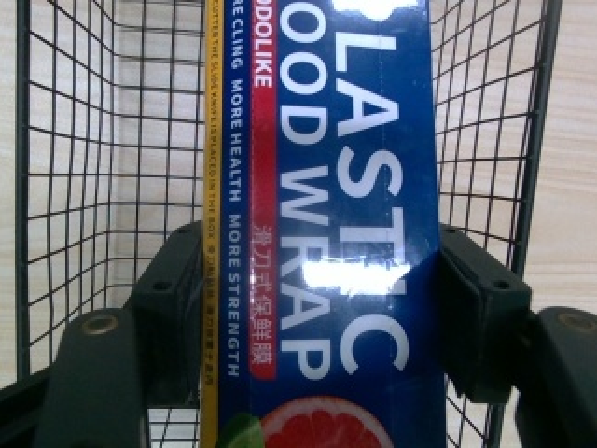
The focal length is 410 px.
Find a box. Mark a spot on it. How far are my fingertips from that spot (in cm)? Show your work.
Where the fingertips would meet: at (309, 251), depth ≈ 11.4 cm
Box: at (325, 378), depth ≈ 7.6 cm
Forward = object depth - fingertip depth = 7.6 - 11.4 = -3.8 cm
Right of the fingertips ≈ 0.0 cm
Down from the fingertips ≈ 2.1 cm
Straight-line distance = √(forward² + right² + down²) = √((-3.8)² + 0.0² + 2.1²) = 4.3 cm
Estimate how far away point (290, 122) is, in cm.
8.2
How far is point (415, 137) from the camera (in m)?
0.09
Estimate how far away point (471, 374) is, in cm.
7.4
